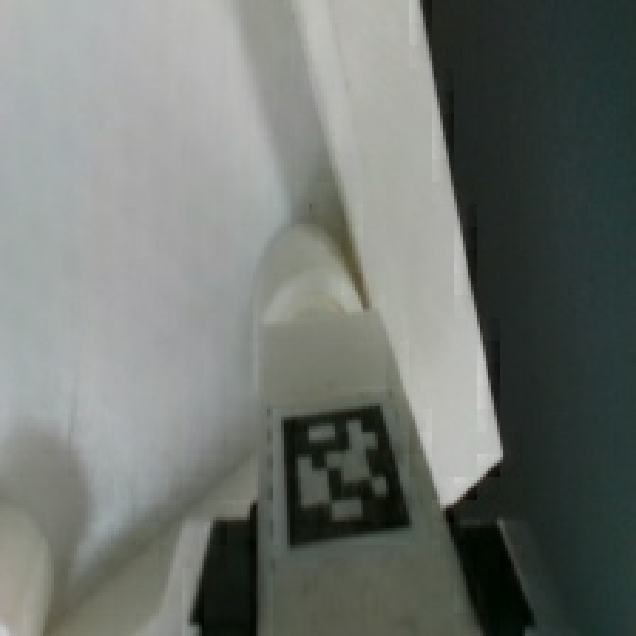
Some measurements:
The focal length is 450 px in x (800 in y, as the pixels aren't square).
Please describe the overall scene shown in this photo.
A light-coloured gripper part bearing a black-and-white square marker extends up from the bottom of the view, with a rounded whitish form at its far end. Beyond it lie a broad pale surface on the left and a slanted white edge or strip. A dark bluish-grey area fills the right side.
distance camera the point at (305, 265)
approx. 12.6 centimeters
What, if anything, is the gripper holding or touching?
The gripper appears to be at or against a rounded whitish form beside the slanted white edge, although it is unclear whether it is gripping anything.
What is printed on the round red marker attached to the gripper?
The marker is not round and red; it is a square with a black-and-white block pattern.
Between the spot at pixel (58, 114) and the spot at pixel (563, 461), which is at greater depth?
the spot at pixel (563, 461)
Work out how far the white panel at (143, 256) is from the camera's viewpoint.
approx. 13.9 centimeters
